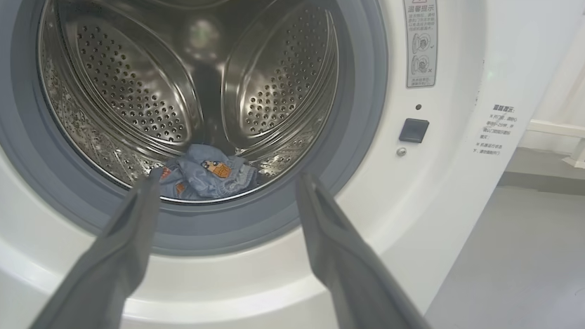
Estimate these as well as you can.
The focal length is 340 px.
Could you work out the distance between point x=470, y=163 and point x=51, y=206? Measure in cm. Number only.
38.7

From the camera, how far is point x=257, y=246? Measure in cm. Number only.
36.8

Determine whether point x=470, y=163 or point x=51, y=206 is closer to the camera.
point x=51, y=206

